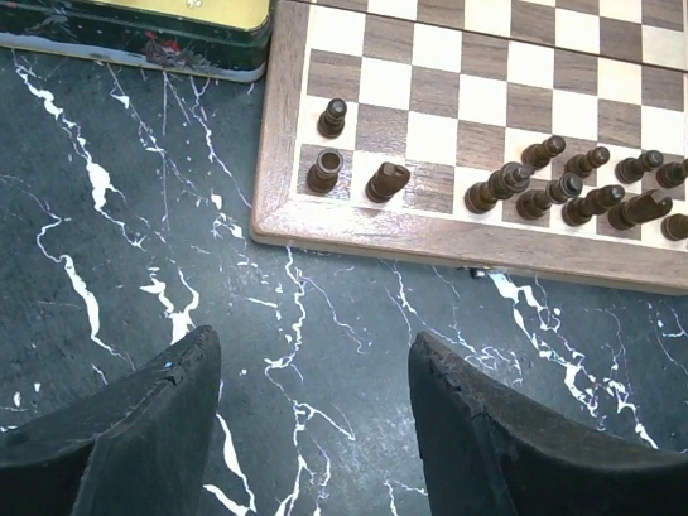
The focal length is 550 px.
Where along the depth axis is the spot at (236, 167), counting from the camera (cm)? Maybe 32.9 cm.
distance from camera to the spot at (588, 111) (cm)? It's 35.1 cm away.
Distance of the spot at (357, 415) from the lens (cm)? About 31.5 cm.
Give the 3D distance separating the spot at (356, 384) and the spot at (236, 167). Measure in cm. I'd say 14.8 cm.
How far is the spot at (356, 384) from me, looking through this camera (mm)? 319 mm, roughly.
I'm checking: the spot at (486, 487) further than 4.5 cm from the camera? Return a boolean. True
